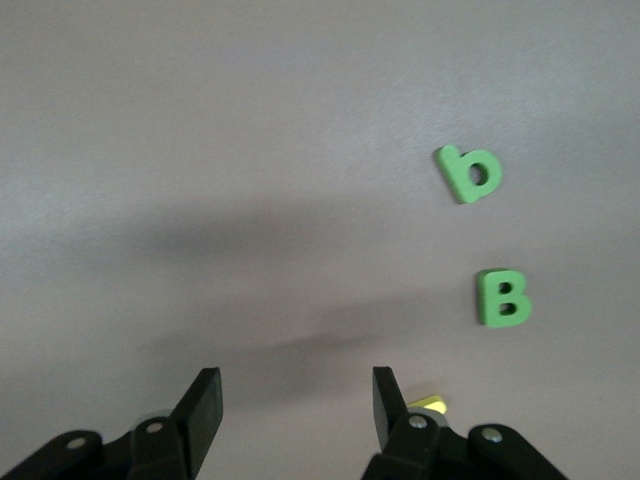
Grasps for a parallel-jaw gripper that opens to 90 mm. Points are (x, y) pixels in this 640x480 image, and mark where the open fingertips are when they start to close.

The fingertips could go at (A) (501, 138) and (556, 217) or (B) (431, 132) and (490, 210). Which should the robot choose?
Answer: B

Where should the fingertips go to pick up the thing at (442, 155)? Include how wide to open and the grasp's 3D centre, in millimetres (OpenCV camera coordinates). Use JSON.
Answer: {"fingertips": [[427, 189], [510, 145]], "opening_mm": 48, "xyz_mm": [76, -38, 201]}

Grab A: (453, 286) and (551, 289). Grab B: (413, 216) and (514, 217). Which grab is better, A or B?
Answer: A

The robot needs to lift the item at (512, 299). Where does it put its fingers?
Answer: [[459, 298], [544, 291]]

